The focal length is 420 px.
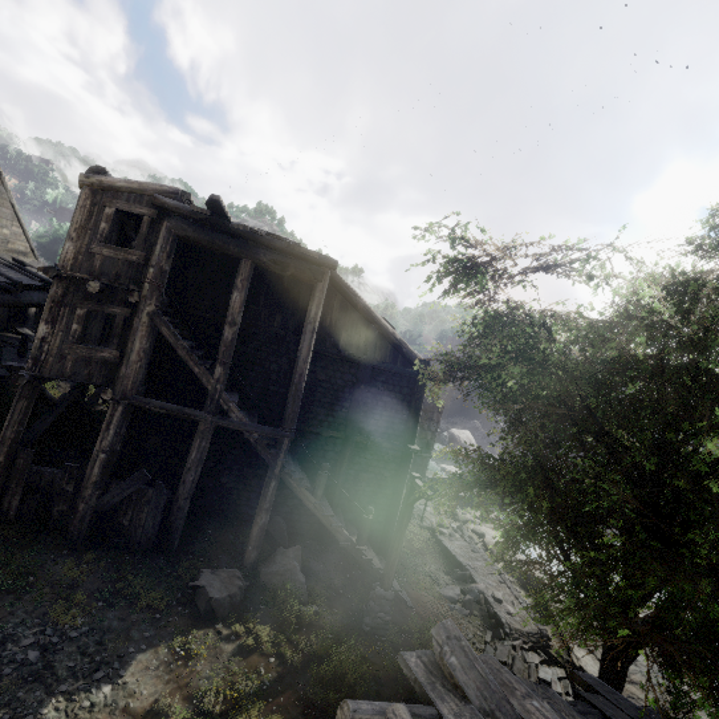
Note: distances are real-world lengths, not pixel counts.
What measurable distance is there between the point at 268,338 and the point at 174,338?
3.48 meters

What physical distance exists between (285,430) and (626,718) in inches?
391

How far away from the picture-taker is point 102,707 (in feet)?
26.8

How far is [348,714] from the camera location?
4233mm

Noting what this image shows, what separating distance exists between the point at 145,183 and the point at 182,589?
11094 millimetres

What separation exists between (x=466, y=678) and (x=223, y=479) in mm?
11465

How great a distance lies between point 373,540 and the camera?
16.5 m

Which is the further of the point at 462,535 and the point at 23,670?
the point at 462,535

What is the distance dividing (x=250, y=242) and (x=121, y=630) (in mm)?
10364

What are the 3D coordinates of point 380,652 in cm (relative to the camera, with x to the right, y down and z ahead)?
(59, 832, 1177)

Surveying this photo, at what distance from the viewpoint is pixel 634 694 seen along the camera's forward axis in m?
13.6

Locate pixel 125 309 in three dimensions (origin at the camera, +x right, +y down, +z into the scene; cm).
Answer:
(-647, -135, 1194)

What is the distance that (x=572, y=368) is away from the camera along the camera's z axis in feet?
25.9

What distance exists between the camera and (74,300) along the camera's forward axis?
11.6 metres

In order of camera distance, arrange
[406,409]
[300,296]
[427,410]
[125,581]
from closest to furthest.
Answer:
1. [125,581]
2. [300,296]
3. [406,409]
4. [427,410]

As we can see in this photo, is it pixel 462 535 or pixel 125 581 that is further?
pixel 462 535

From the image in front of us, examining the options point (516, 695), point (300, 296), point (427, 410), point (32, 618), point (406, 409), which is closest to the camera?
point (516, 695)

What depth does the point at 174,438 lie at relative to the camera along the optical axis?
1434 centimetres

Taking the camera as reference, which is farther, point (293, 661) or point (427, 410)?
point (427, 410)

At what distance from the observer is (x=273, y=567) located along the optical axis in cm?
1297

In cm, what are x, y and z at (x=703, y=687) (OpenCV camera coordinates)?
(406, 387, 478)

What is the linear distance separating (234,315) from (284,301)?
2.86m

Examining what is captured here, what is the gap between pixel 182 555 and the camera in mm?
12374
